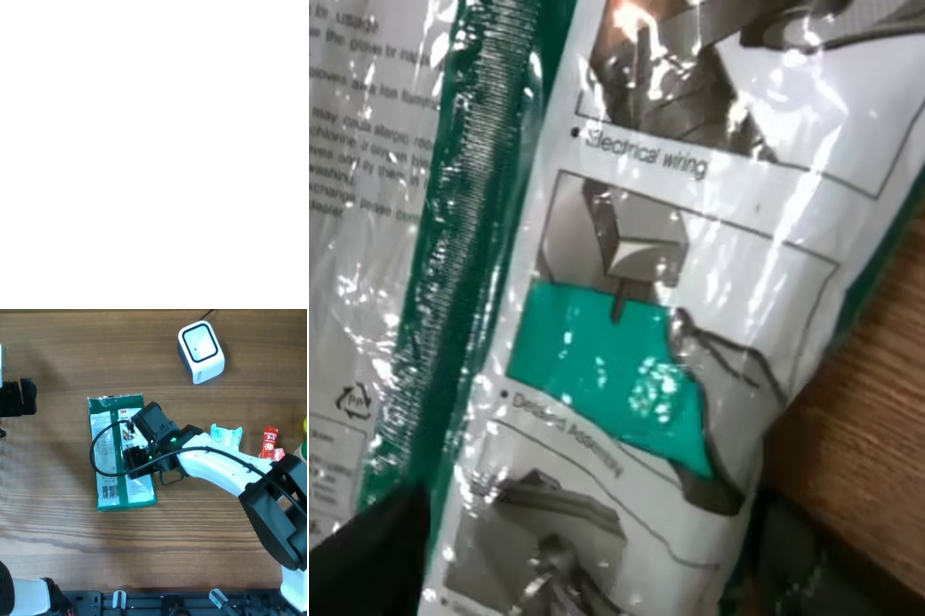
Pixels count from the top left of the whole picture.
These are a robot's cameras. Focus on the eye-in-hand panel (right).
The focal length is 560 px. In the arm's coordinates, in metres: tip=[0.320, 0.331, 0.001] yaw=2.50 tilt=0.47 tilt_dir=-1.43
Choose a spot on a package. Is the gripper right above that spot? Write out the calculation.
Package: pixel (646, 344)
Going straight down, the gripper lands at: (588, 510)
Error right in the image ≈ 0.013 m
Error up in the image ≈ 0.031 m
Image right, in the arm's axes = (cos(yaw), sin(yaw)) = (cos(2.50), sin(2.50)) = (-0.801, 0.598)
Image up, in the arm's axes = (-sin(yaw), cos(yaw)) = (-0.598, -0.801)
Move = error right · image right + error up · image up = 0.013 · (-0.801, 0.598) + 0.031 · (-0.598, -0.801) = (-0.029, -0.017) m
Target = tip + move = (0.320, 0.331) + (-0.029, -0.017) = (0.291, 0.314) m
Distance to move = √((-0.029)² + (-0.017)²) = 0.034 m
Lined up (within 0.02 m)? 0.034 ≥ 0.02, so no
